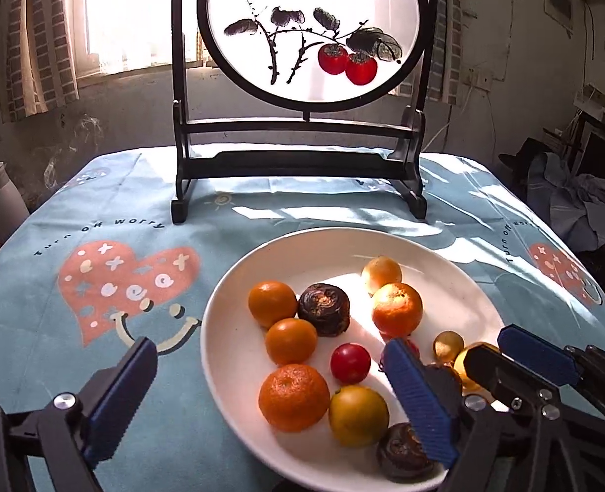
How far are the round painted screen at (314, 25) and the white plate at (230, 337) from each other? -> 374 mm
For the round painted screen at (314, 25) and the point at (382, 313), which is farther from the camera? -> The round painted screen at (314, 25)
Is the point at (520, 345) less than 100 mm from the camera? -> No
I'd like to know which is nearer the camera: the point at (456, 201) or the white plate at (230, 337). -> The white plate at (230, 337)
